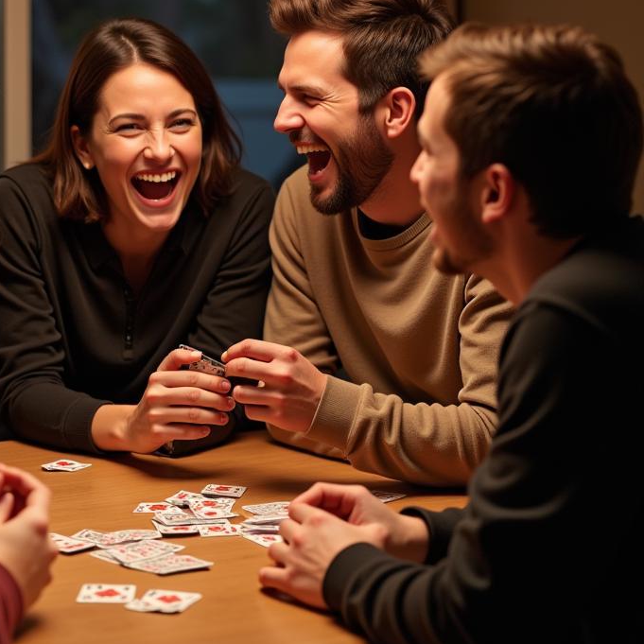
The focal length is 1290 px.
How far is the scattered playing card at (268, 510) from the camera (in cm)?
206.2
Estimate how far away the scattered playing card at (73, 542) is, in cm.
187.3
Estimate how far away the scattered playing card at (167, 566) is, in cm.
178.8
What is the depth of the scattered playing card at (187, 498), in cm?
211.7
